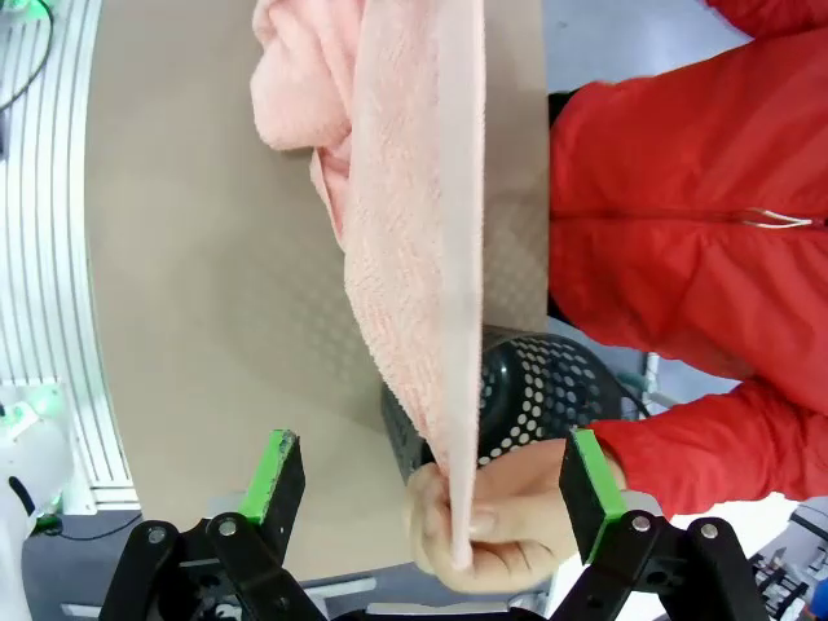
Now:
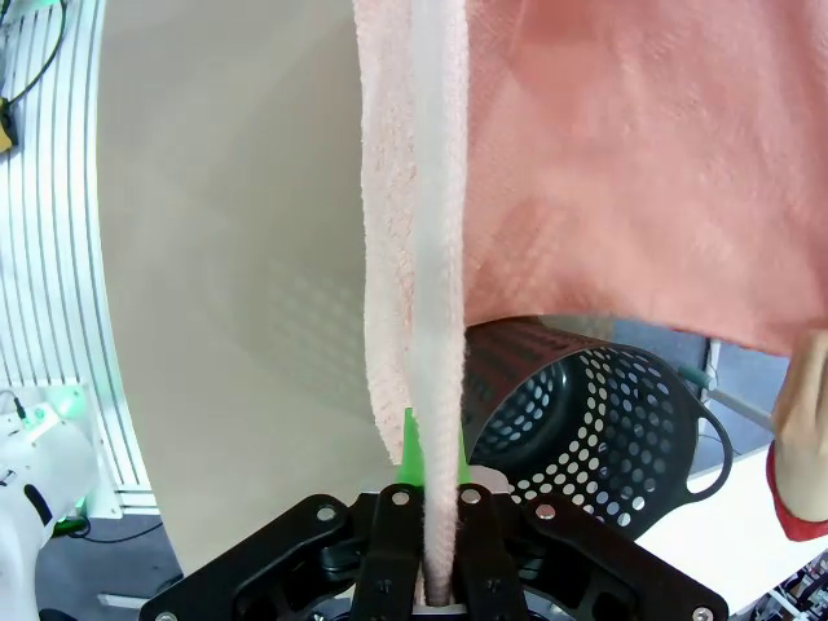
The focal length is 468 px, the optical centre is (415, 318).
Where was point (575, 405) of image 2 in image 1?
[514, 395]
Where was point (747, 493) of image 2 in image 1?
hidden
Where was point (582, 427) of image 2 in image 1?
[522, 414]
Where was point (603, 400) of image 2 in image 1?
[539, 389]
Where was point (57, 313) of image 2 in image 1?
[37, 316]
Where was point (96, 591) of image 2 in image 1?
[58, 600]
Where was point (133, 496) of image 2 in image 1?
[109, 491]
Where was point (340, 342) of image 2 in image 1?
[307, 341]
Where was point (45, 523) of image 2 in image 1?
[29, 514]
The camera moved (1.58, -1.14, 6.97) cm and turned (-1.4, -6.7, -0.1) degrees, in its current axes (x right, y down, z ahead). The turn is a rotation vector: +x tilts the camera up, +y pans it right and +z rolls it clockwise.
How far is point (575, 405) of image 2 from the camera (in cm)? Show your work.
In image 1: (514, 395)
Lens distortion: too large to triangulate
Depth ≈ 56.8 cm
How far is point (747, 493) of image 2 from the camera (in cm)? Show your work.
In image 1: hidden, so can't triangulate
Depth ≈ 73.9 cm
